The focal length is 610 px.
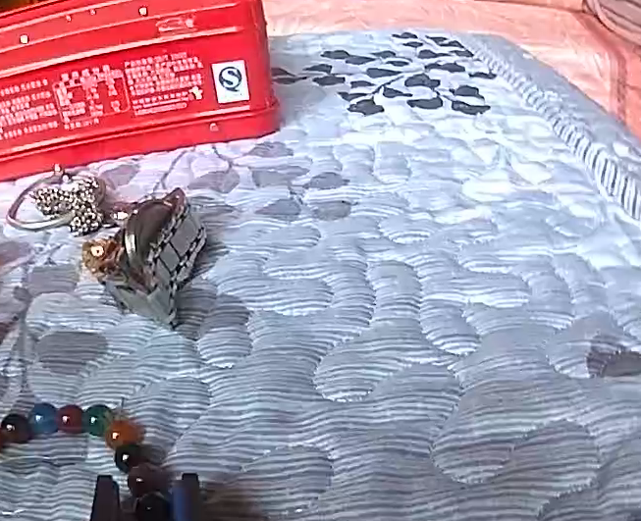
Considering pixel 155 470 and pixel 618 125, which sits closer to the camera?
pixel 155 470

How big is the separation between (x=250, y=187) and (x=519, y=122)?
6.11 inches

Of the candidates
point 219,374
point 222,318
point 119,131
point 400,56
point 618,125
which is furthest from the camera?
point 400,56

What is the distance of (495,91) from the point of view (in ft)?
1.149

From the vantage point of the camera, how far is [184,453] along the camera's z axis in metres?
0.131

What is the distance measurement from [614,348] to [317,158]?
159 millimetres

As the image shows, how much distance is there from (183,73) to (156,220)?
0.114 m

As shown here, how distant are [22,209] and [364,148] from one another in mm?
159

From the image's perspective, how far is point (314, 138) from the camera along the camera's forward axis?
0.290 meters

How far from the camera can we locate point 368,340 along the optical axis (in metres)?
0.164

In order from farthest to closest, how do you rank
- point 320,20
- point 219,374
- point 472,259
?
point 320,20, point 472,259, point 219,374

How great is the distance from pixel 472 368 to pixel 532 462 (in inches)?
1.30

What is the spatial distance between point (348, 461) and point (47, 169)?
0.742 ft

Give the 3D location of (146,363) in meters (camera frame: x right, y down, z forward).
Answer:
(-0.047, 0.028, 0.158)

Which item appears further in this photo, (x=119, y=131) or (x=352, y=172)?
(x=119, y=131)

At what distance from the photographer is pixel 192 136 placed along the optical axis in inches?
11.34

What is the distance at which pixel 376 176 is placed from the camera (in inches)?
10.00

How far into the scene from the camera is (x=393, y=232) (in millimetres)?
213

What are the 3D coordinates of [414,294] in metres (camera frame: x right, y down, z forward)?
(0.029, 0.010, 0.182)

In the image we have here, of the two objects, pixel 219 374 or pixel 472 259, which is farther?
pixel 472 259

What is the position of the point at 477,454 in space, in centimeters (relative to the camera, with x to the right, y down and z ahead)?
(3.7, 4.2, 13.0)

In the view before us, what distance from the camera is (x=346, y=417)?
14.1 centimetres

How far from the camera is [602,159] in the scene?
0.269m
